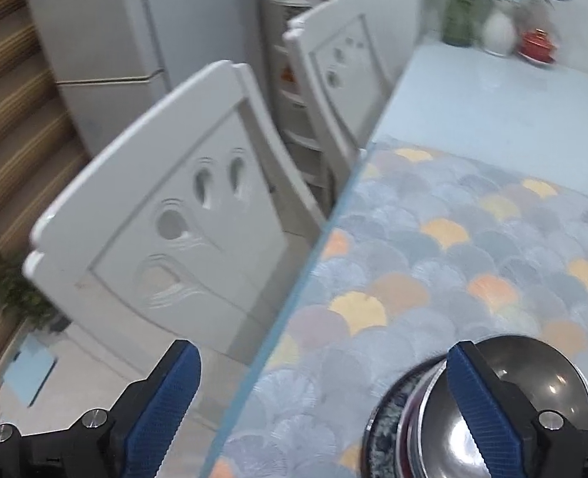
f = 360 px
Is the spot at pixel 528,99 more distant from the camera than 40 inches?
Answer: nope
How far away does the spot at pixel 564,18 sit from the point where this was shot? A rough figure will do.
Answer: 66 centimeters
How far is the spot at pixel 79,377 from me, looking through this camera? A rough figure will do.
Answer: 109 centimeters
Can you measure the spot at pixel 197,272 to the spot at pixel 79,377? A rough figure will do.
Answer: 107 centimeters
